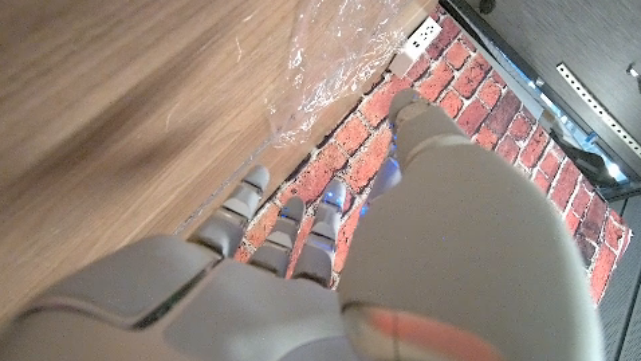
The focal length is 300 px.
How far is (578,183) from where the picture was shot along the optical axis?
2.877 ft

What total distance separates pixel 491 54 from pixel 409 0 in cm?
171.9

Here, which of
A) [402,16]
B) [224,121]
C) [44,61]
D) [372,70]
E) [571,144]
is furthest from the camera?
[571,144]

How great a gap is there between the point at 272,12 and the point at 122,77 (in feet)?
0.330

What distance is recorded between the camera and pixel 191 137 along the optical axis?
0.214 metres

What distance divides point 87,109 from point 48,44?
31mm

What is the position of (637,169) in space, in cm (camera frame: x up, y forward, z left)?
(5.7, 168.1, -187.8)

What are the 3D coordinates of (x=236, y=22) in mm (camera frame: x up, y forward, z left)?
(80, 175, 46)

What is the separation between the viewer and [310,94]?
1.218 ft

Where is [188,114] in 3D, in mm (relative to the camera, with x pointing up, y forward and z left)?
(37, 194, 81)

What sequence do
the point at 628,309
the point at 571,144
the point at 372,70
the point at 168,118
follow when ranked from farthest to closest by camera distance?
the point at 571,144
the point at 628,309
the point at 372,70
the point at 168,118

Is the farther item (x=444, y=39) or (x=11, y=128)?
(x=444, y=39)

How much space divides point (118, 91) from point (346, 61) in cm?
31.2

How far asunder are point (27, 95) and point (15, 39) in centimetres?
2.0

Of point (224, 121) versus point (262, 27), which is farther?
point (224, 121)

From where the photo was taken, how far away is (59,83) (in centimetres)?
11.5

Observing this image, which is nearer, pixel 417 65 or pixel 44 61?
pixel 44 61

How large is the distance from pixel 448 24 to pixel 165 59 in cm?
95.0

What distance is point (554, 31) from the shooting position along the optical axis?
1584mm

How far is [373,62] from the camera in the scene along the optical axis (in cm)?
56.7

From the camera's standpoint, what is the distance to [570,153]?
1.885 m

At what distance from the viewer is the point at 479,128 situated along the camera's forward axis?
81.7 cm

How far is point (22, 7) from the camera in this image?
9.3 cm
